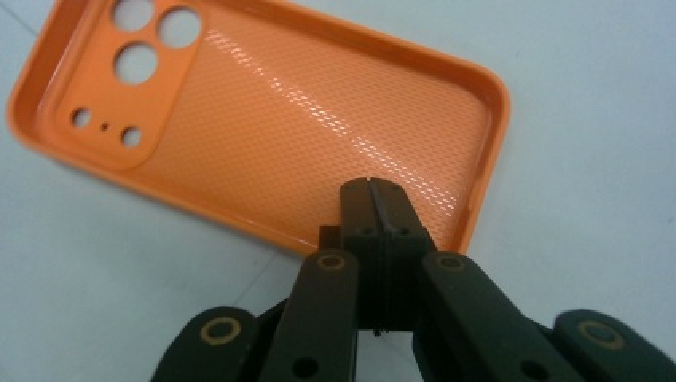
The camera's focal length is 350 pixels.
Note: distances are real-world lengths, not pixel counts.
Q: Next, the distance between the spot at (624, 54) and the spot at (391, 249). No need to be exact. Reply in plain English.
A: 0.11 m or so.
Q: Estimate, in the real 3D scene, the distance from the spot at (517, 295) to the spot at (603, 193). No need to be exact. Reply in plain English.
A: 0.04 m or so.
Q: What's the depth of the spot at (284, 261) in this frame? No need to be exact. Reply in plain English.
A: Depth: 0.12 m.
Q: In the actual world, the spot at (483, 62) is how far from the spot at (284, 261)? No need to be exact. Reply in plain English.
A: It comes to 0.10 m.
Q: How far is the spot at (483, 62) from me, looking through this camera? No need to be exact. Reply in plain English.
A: Around 0.12 m.
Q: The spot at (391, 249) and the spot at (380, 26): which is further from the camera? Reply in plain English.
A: Looks like the spot at (380, 26).
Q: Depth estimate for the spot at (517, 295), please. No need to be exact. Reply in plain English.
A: Roughly 0.11 m.
